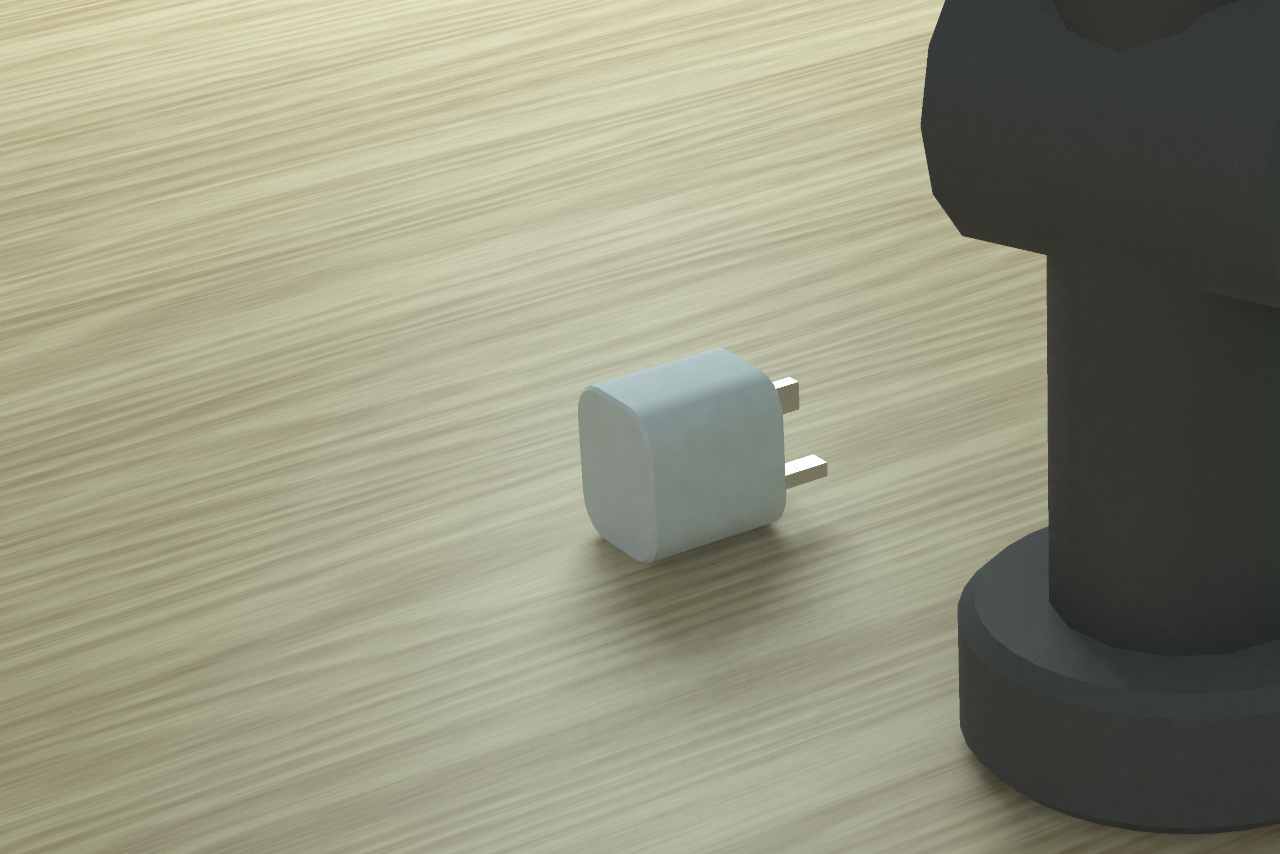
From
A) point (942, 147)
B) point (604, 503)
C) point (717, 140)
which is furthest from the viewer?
point (717, 140)

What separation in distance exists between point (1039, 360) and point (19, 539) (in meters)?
0.295

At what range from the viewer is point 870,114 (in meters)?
1.203

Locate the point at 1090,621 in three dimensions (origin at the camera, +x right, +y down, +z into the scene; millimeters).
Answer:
(100, 43, 770)

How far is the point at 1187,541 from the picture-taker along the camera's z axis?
750 mm

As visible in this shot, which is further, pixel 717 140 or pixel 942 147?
pixel 717 140

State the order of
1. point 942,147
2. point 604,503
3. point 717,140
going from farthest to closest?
point 717,140 > point 604,503 > point 942,147

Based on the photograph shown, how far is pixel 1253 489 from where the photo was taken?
0.748 m

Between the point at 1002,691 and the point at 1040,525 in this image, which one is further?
the point at 1040,525

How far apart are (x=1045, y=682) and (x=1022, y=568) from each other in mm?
51

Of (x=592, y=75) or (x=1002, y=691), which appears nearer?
(x=1002, y=691)

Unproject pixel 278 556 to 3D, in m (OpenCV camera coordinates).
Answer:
(-0.095, 0.034, 0.911)

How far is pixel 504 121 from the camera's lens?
47.93 inches

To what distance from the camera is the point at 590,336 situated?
3.397 ft

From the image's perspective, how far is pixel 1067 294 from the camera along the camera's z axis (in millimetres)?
743

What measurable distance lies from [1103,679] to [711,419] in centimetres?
16.3

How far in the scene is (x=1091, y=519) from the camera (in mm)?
759

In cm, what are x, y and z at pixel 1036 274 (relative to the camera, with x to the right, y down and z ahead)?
(12.1, -4.7, 106.1)

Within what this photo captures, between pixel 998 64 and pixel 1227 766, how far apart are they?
0.524 ft

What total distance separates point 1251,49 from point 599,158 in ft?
1.657

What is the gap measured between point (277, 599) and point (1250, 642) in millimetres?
260

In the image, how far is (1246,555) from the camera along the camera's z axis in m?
0.753

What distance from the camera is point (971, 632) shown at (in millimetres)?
782
